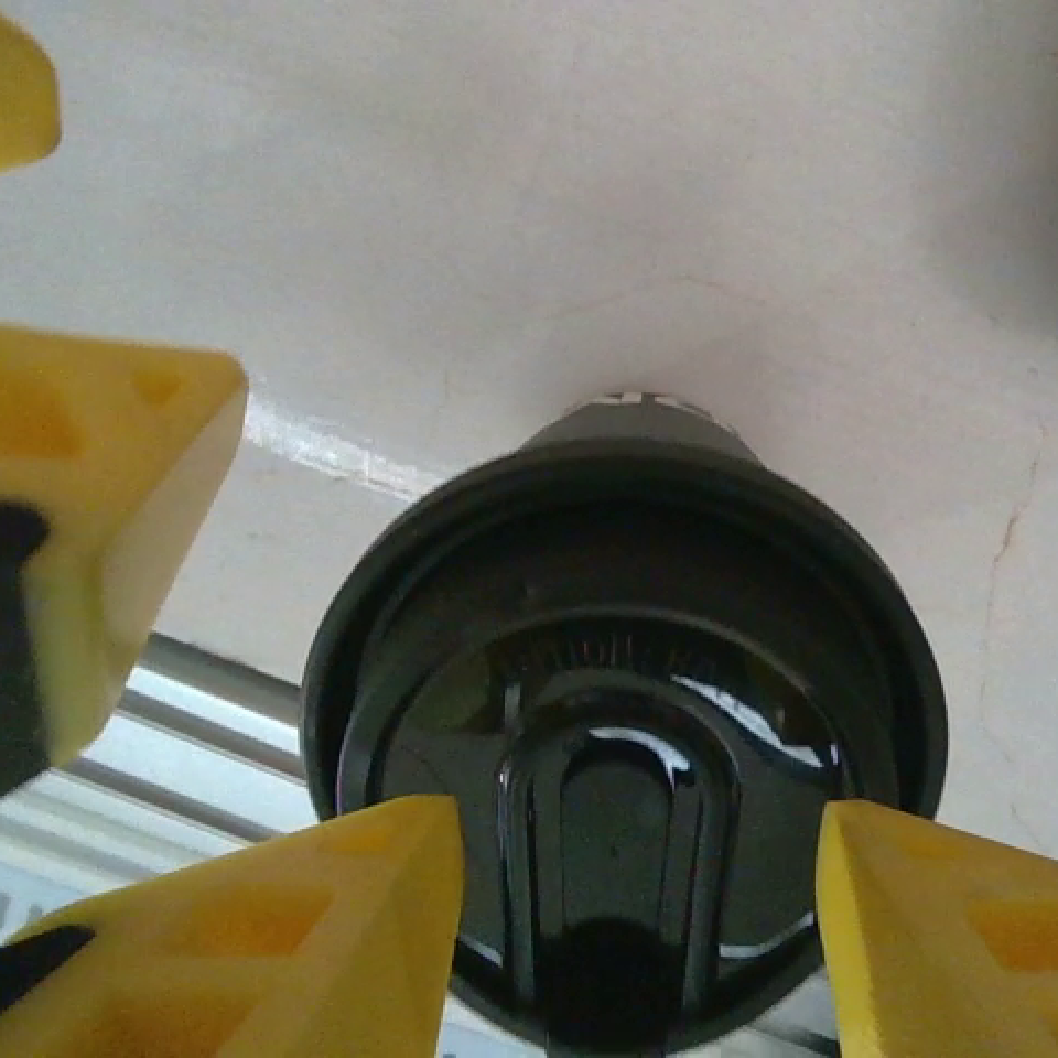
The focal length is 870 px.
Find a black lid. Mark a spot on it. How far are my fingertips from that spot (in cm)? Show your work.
Where the fingertips would meet: at (640, 838), depth ≈ 9.4 cm
Black lid: at (616, 640), depth ≈ 9.8 cm
Ahead = object depth − fingertip depth = 9.8 − 9.4 = 0.4 cm
Right of the fingertips ≈ -0.3 cm
Down from the fingertips ≈ -2.1 cm
Total distance = √(ahead² + right² + down²) = √(0.4² + (-0.3)² + (-2.1)²) = 2.2 cm
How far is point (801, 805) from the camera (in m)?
0.105
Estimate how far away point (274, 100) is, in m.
0.190
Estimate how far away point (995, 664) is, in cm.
23.3
